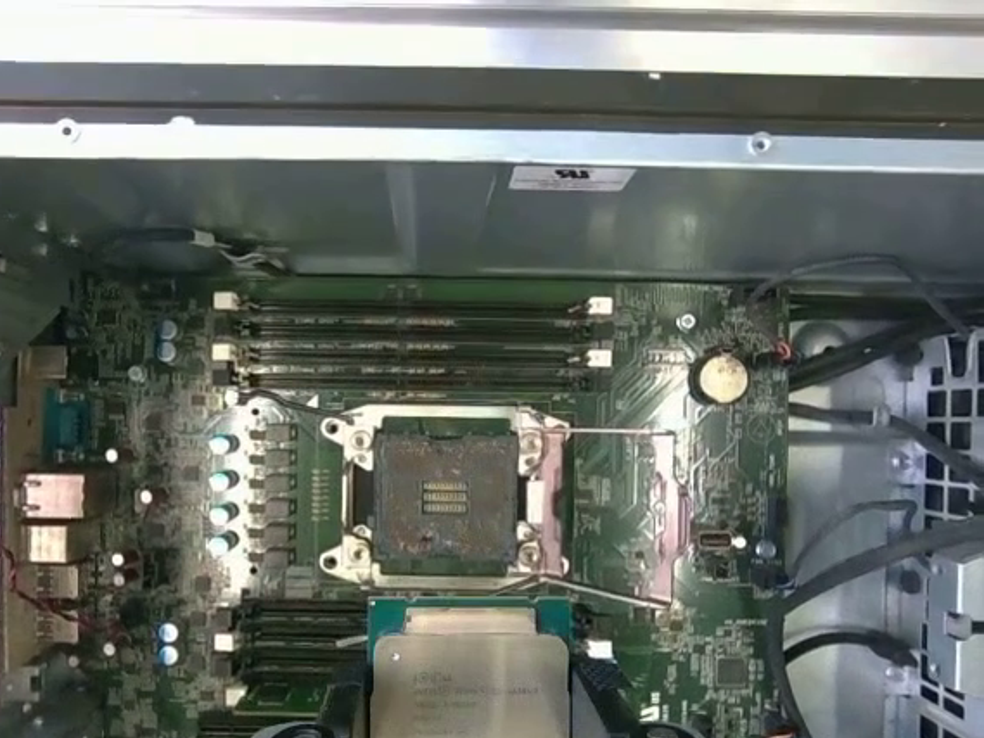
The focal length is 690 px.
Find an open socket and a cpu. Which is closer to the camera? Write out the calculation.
Open socket: at (440, 502), depth ≈ 28.3 cm
Cpu: at (469, 716), depth ≈ 14.9 cm
Comparison: 14.9 < 28.3
Answer: cpu
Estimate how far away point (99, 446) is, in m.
0.29
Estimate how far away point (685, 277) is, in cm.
28.4
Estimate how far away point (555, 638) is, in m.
0.15
